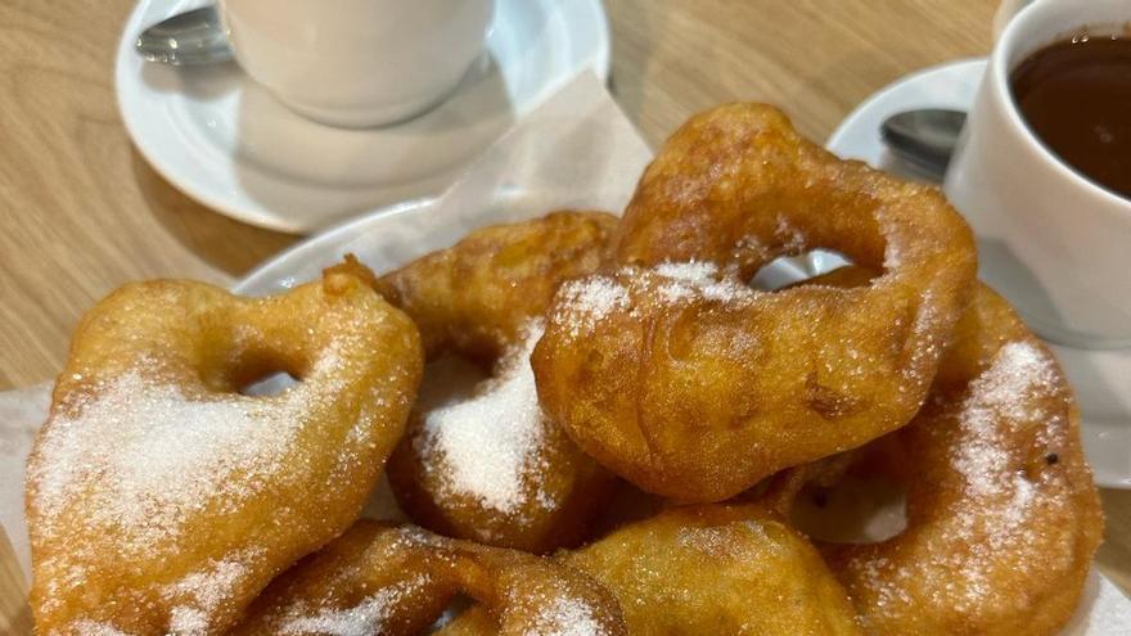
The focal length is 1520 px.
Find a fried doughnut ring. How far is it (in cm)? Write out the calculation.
Location: (737, 343)
Endpoints: (563, 424), (945, 201)
Span in the image = √((945 - 563)² + (424 - 201)²) = 442 px
True span ≈ 9.0 cm
Distance = focal length × true span / span in the image = 1520 × 9.0 / 442 = 31.0 cm
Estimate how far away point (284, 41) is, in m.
0.393
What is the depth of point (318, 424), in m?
0.317
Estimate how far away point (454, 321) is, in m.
0.360
